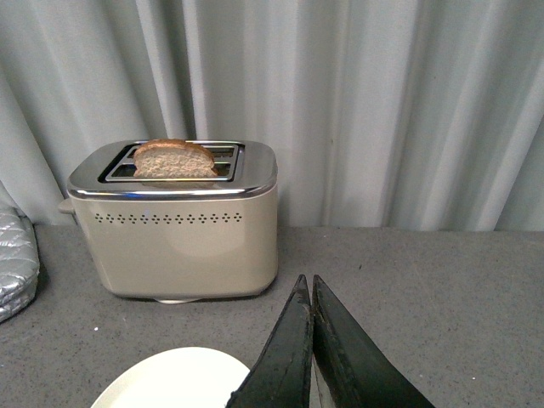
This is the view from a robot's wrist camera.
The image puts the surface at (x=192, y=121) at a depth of 56.8 centimeters.
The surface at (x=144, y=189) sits 37.3 centimeters from the camera.
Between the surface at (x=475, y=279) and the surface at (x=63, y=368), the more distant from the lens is the surface at (x=475, y=279).
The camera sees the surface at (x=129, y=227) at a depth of 39.2 centimeters.
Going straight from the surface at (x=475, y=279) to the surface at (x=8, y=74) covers 77.2 centimeters.
